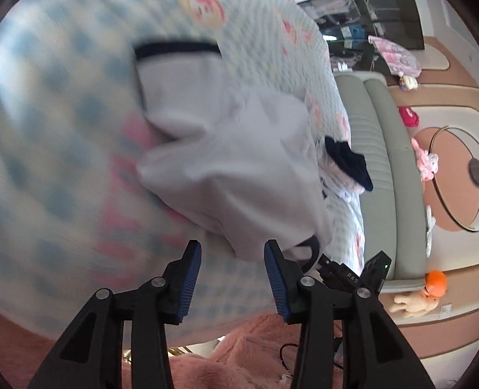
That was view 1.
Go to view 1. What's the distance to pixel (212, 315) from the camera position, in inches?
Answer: about 6.2 in
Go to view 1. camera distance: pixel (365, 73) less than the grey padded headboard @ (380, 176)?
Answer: no
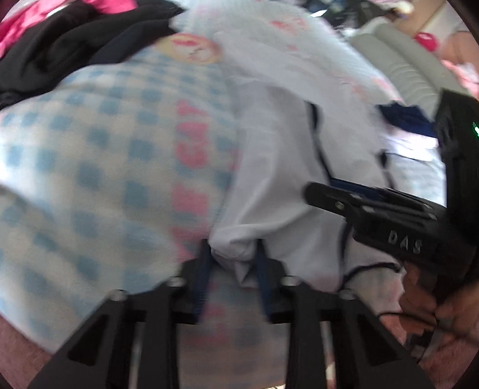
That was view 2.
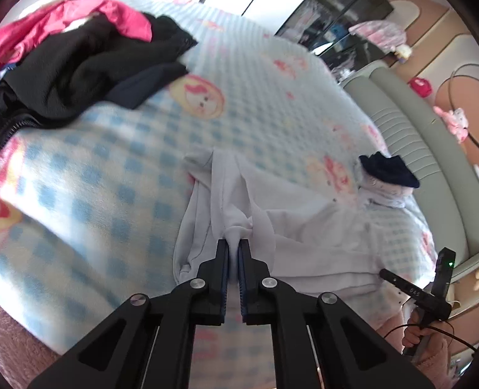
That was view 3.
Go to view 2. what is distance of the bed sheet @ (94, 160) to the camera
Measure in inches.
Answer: about 3.5 in
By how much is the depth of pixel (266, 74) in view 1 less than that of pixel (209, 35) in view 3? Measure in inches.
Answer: 7.3 in
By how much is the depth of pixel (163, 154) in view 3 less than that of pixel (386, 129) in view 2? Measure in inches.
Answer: 8.1 in
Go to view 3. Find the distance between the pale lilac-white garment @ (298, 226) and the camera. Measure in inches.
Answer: about 8.0 in
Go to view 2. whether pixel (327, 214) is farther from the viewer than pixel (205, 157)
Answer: yes
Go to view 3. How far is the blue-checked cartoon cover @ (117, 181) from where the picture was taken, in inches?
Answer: about 4.9 in
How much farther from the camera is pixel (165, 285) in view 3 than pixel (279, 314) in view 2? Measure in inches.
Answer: 2.3 in
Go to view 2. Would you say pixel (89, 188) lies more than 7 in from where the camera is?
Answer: no
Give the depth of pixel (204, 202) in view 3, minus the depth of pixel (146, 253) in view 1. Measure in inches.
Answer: 2.6 in
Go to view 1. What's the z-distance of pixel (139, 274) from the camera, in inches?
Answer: about 3.7 in
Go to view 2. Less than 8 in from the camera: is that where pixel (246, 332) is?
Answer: yes
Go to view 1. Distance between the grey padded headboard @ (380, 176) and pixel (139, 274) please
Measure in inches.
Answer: about 44.0 in
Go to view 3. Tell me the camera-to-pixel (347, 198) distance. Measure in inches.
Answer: about 15.4 in
